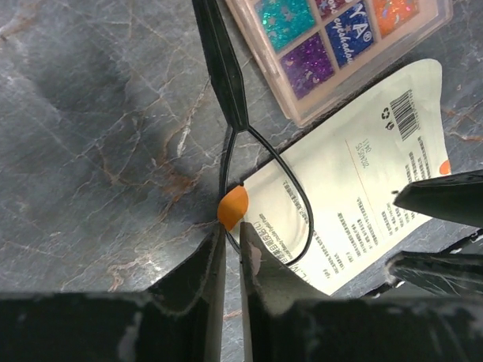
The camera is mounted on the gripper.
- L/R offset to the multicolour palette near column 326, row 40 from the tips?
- 3.4 centimetres to the right
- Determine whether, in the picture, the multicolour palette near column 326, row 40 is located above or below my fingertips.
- above
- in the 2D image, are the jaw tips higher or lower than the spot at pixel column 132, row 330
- higher
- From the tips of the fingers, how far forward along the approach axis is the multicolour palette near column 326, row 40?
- 3.4 centimetres
